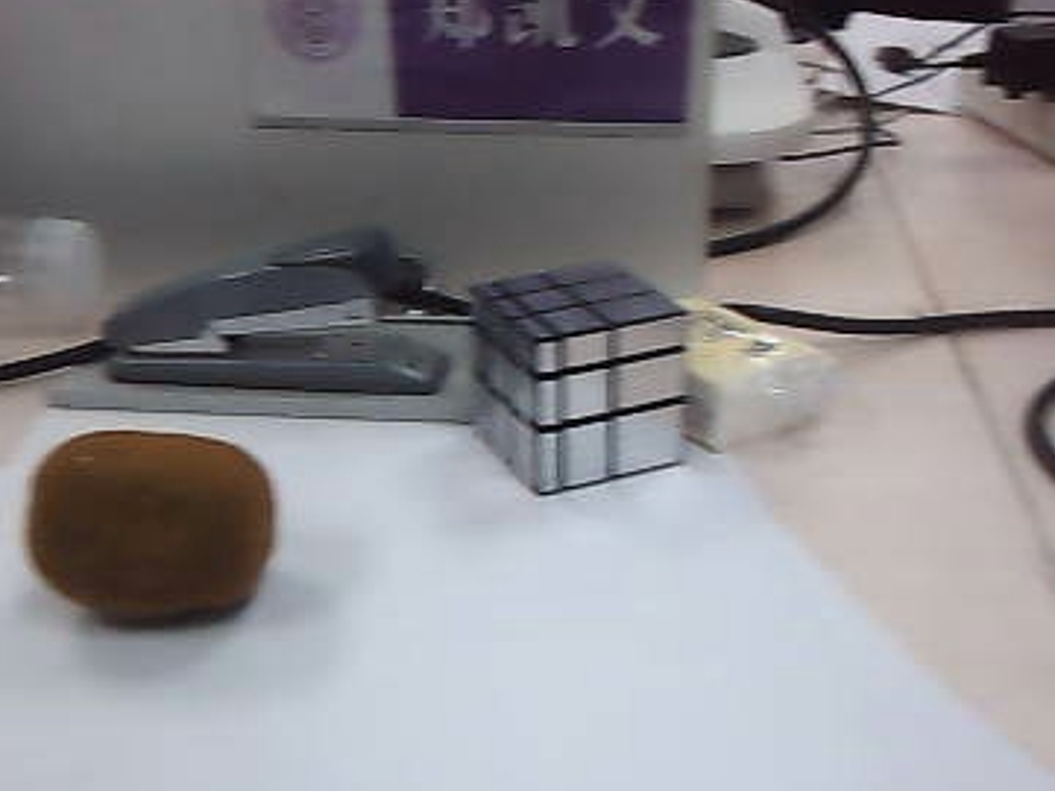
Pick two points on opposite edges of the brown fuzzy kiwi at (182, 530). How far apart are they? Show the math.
Actual span ≈ 6.9 cm
Endpoints: (24, 530), (274, 530)
Span in the image = 274 − 24 = 250 px
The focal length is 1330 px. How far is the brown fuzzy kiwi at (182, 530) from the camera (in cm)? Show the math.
Depth = focal length × actual span / span in the image = 1330 × 6.9 / 250 = 36.7 cm
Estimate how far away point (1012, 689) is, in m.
0.356
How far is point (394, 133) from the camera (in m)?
0.555
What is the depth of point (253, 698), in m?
0.361
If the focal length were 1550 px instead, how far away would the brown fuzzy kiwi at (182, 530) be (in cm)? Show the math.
Depth = focal length × actual span / span in the image = 1550 × 6.9 / 250 = 42.8 cm
